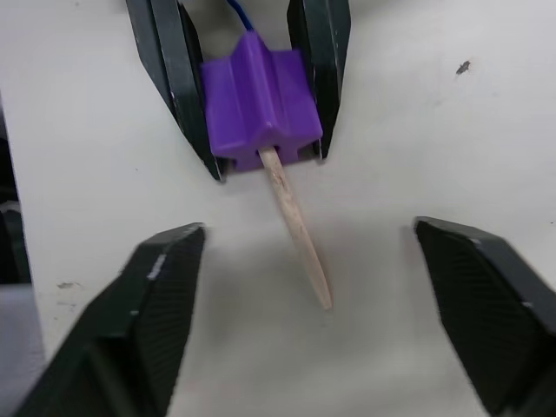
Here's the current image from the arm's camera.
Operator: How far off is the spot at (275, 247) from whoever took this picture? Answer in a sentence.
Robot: The estimated depth of the spot at (275, 247) from the camera is 10.8 centimeters.
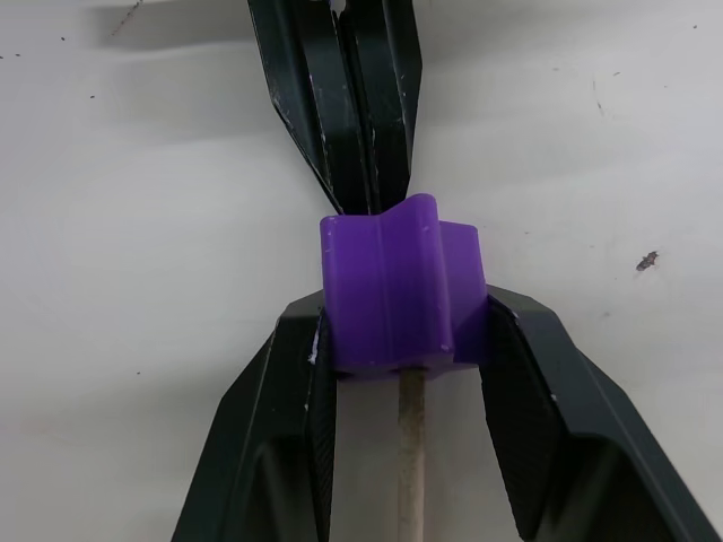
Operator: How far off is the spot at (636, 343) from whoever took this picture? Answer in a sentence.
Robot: The estimated depth of the spot at (636, 343) from the camera is 10.1 centimeters.
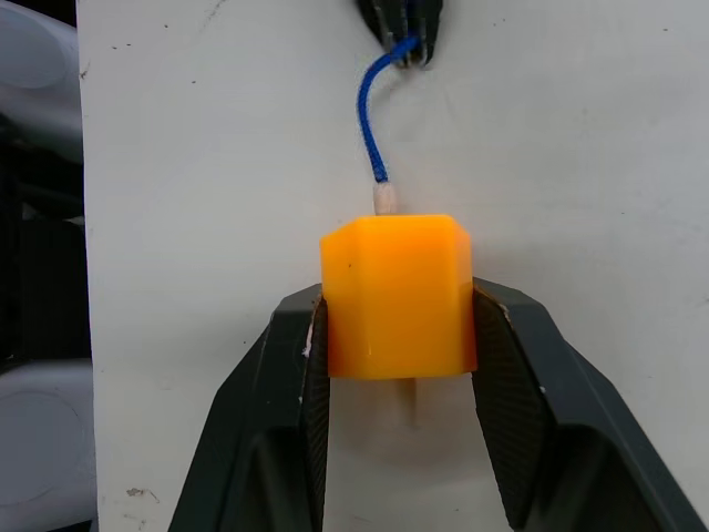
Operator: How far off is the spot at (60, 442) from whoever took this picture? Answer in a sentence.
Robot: The estimated depth of the spot at (60, 442) from the camera is 23.2 centimeters.
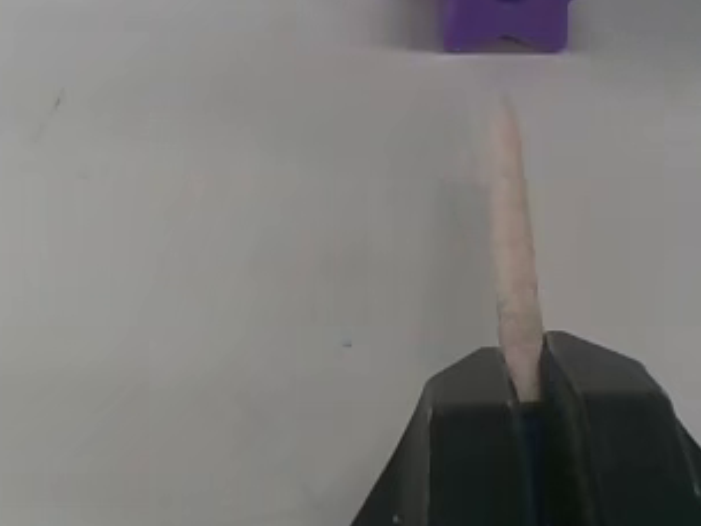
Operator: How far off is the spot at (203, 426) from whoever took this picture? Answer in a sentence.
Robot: The estimated depth of the spot at (203, 426) from the camera is 12.4 centimeters.
